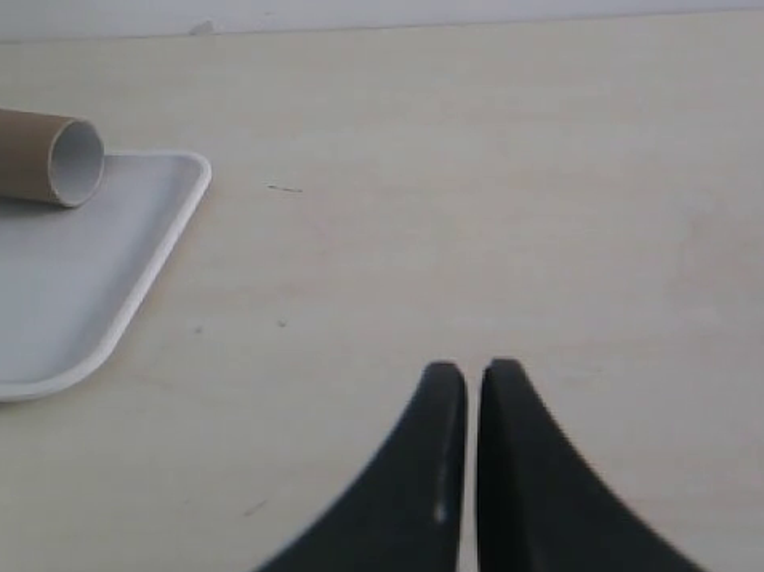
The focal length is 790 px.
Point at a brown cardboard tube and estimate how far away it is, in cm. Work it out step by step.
Position in the image: (28, 156)
Endpoints: (29, 199), (39, 114)
Size in the image = sqrt((39 - 29)^2 + (199 - 114)^2) = 86 px
Physical size: about 4.8 cm
Depth = focal length * physical size / size in the image = 790 * 4.8 / 86 = 44.1 cm
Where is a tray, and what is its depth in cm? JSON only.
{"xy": [60, 279], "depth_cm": 41.4}
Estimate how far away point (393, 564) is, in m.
0.067
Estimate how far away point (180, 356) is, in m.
0.368
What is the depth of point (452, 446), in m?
0.091
